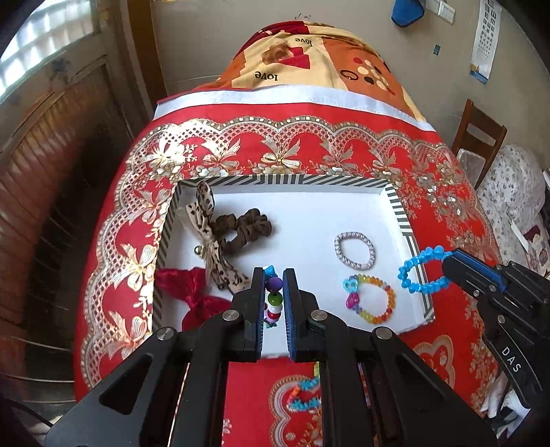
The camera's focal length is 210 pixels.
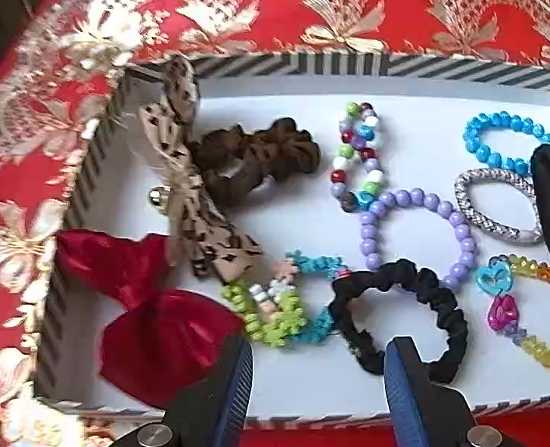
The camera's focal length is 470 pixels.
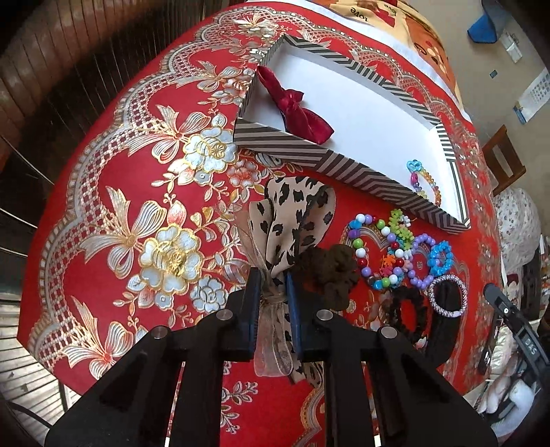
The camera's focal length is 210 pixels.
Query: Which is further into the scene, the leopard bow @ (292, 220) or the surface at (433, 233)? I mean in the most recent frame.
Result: the surface at (433, 233)
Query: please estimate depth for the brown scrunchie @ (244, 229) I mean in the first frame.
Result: 9.9 inches
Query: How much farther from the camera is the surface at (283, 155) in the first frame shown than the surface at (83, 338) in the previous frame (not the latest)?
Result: 5.6 inches
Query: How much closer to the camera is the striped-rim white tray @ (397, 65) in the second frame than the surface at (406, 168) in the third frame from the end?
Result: 3.2 inches
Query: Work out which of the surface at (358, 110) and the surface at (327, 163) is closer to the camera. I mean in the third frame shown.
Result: the surface at (327, 163)
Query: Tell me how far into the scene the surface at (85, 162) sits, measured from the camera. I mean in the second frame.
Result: 10.0 inches
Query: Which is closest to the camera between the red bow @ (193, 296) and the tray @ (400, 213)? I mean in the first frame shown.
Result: the red bow
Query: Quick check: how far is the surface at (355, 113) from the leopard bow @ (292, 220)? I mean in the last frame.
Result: 8.8 inches
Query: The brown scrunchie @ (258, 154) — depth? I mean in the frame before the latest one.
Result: 10.0 inches
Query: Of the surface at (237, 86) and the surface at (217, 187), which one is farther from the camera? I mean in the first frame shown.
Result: the surface at (237, 86)
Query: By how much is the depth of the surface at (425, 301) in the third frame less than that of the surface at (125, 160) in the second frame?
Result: 3.6 inches
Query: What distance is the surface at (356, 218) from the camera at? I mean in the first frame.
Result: 11.8 inches
